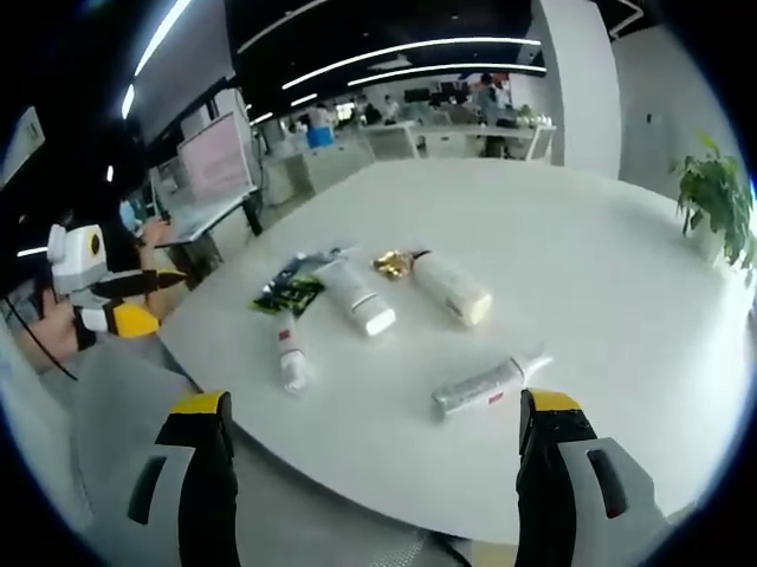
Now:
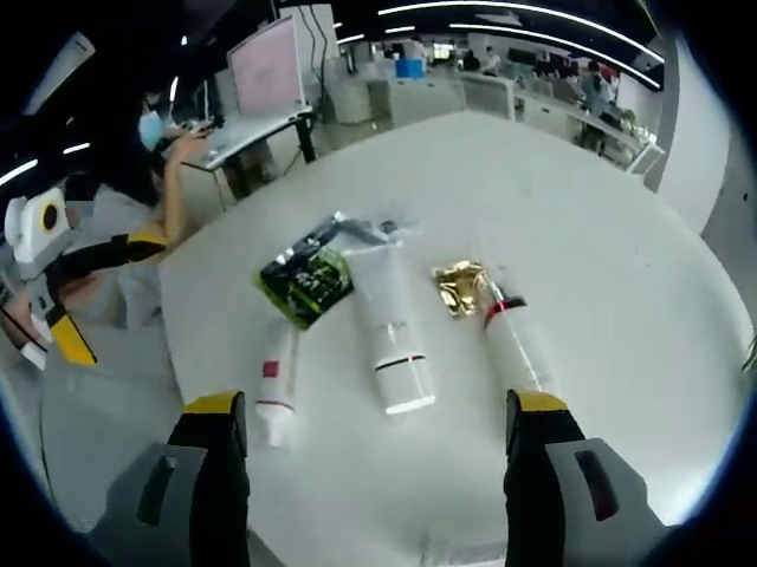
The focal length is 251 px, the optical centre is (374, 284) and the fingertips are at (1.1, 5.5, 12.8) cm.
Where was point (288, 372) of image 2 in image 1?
[296, 334]
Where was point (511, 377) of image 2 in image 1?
[443, 295]
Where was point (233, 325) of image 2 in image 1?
[241, 336]
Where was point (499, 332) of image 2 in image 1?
[424, 276]
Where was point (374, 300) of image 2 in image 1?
[338, 283]
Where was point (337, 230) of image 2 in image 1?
[301, 263]
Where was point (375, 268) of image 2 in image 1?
[333, 272]
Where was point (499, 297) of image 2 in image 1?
[412, 255]
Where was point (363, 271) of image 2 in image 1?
[326, 276]
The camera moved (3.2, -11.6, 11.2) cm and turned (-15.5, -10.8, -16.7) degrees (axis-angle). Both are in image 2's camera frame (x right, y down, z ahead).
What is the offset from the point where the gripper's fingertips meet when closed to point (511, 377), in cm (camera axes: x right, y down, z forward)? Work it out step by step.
Same point in image 1: (443, 295)
Lens distortion: too large to triangulate
Depth by eye ≈ 16.7 cm
Right of the camera ≈ 10.8 cm
Down from the camera ≈ 7.3 cm
Offset = (right, down, depth) − fingertips = (10.8, 7.3, 16.7) − (1.1, 5.5, 12.8) = (9.7, 1.8, 3.9) cm
Would closing now pinch that exact spot? no
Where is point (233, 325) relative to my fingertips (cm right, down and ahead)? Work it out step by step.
Same point in image 1: (241, 336)
Lens distortion: large, but it mostly cancels out here
Corrected for the turn = (241, 336) rotated by (15.5, 10.8, 16.7) degrees = (297, 236)
Disparity in y = 236 − 325 = -89 px
Pixels from centre = 236 − 284 = -48 px
Depth = (focal length × move down − pixels from centre × move ahead) ÷ disparity = (251 × (-11.6) − (-48) × 11.2) ÷ (-89) = (-2911.6 − (-537.6)) ÷ (-89) = -2374 ÷ (-89) = 26.7 cm
Right of the camera ≈ -17.1 cm
Down from the camera ≈ 4.9 cm
Offset = (right, down, depth) − fingertips = (-17.1, 4.9, 26.7) − (1.1, 5.5, 12.8) = (-18.2, -0.6, 13.9) cm
Would closing now pinch that exact spot? no
